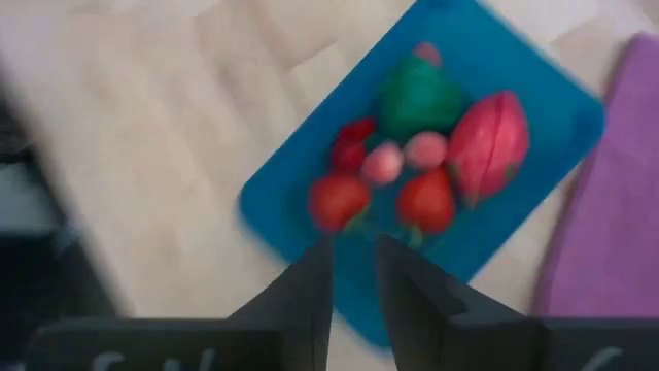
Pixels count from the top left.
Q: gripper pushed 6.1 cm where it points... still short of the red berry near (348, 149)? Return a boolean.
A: true
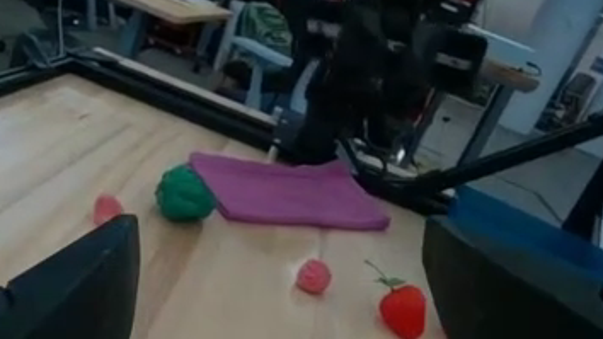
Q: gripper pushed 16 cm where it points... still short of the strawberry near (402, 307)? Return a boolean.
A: true
